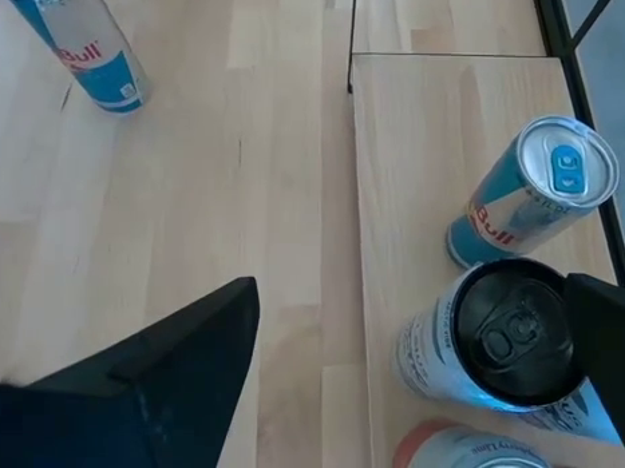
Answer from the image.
Question: lateral/vertical alignment correction for the white can at (506, 340)
Give it in centimeters. Digits only. Use signs: + is right and up.
Answer: [+4.1, -3.8]

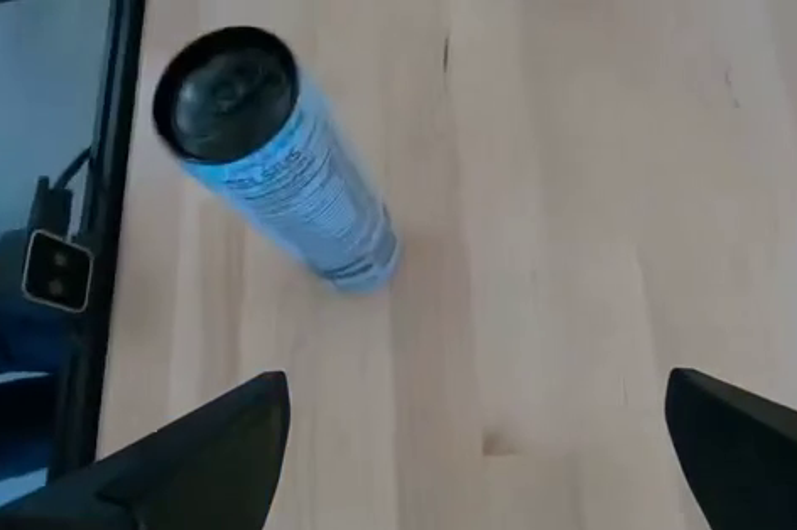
Question: lateral/vertical alignment correction for the can
Give it in centimeters. Digits only. Count right and up as positive.
Answer: [-6.0, +3.6]

